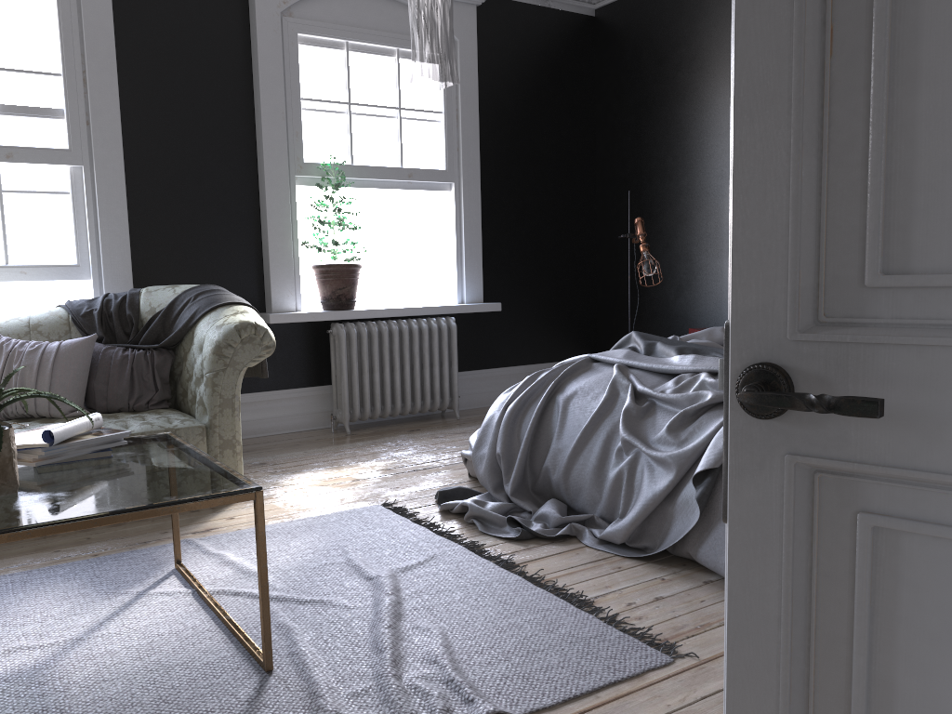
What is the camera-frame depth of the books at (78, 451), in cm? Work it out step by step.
Opposite edges: (17, 455), (126, 444)
Physical span across the view ≈ 37.5 cm
Apparent span = √((126 − 17)² + (455 − 444)²) = 110 px
Focal length ≈ 820 px
Depth = focal length × physical span ÷ apparent span = 820 × 37.5 ÷ 110 = 279.5 cm
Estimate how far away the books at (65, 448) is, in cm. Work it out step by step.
Opposite edges: (17, 456), (125, 440)
Physical span across the view ≈ 37.2 cm
Apparent span = √((125 − 17)² + (456 − 440)²) = 109 px
Depth = focal length × physical span ÷ apparent span = 820 × 37.2 ÷ 109 = 279.9 cm
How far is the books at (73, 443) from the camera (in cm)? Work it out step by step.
Opposite edges: (17, 451), (130, 433)
Physical span across the view ≈ 39.0 cm
Apparent span = √((130 − 17)² + (451 − 433)²) = 114 px
Depth = focal length × physical span ÷ apparent span = 820 × 39.0 ÷ 114 = 280.5 cm
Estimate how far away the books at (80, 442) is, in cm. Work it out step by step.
Opposite edges: (19, 449), (130, 434)
Physical span across the view ≈ 38.0 cm
Apparent span = √((130 − 19)² + (449 − 434)²) = 112 px
Depth = focal length × physical span ÷ apparent span = 820 × 38.0 ÷ 112 = 278.2 cm
